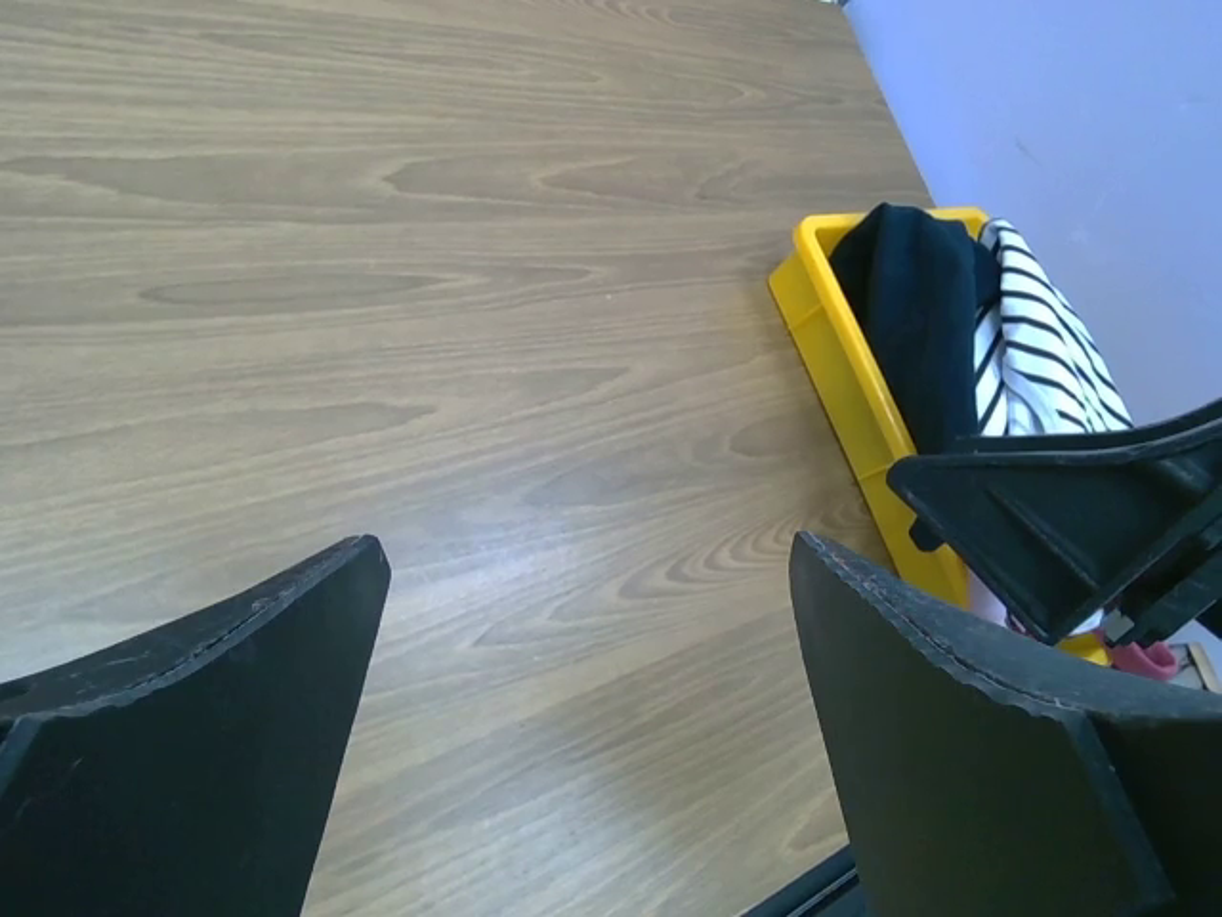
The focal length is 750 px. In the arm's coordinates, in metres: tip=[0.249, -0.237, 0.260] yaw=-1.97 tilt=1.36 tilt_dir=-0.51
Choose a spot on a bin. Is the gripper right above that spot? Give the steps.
Bin: at (823, 316)
Where the gripper would land: (360, 706)
Offset right in the image ≈ 0.273 m
Offset up in the image ≈ 0.278 m
Image right, in the arm's axes = (cos(yaw), sin(yaw)) = (cos(-1.97), sin(-1.97)) = (-0.389, -0.921)
Image up, in the arm's axes = (-sin(yaw), cos(yaw)) = (0.921, -0.389)
Move = offset right * image right + offset up * image up = 0.273 * (-0.389, -0.921) + 0.278 * (0.921, -0.389) = (0.150, -0.360) m
Goal = tip + move = (0.249, -0.237) + (0.150, -0.360) = (0.399, -0.597) m
Distance to move = sqrt(0.150^2 + (-0.360)^2) = 0.390 m
Lined up (within 0.02 m)? 0.390 >= 0.02, so no
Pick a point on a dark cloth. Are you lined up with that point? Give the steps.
Dark cloth: at (917, 316)
Where the gripper would land: (360, 706)
Offset right in the image ≈ 0.319 m
Offset up in the image ≈ 0.266 m
Image right, in the arm's axes = (cos(yaw), sin(yaw)) = (cos(-1.97), sin(-1.97)) = (-0.389, -0.921)
Image up, in the arm's axes = (-sin(yaw), cos(yaw)) = (0.921, -0.389)
Move = offset right * image right + offset up * image up = 0.319 * (-0.389, -0.921) + 0.266 * (0.921, -0.389) = (0.121, -0.397) m
Goal = tip + move = (0.249, -0.237) + (0.121, -0.397) = (0.370, -0.634) m
Distance to move = sqrt(0.121^2 + (-0.397)^2) = 0.415 m
Lined up (within 0.02 m)? 0.415 >= 0.02, so no
